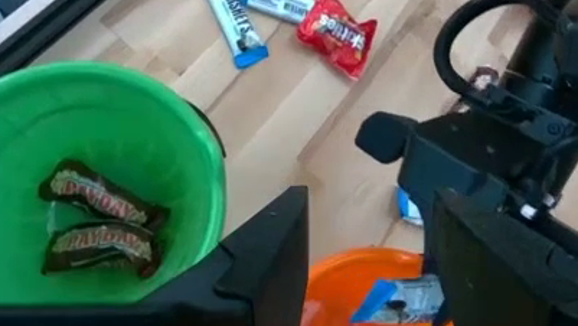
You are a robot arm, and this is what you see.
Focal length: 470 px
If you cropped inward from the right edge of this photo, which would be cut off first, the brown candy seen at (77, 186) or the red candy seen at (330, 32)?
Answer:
the red candy
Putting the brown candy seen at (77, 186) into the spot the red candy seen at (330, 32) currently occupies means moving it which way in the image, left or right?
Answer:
right
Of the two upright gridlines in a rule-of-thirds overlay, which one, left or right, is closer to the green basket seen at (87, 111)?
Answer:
left
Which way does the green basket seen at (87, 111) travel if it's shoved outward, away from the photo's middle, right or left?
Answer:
left
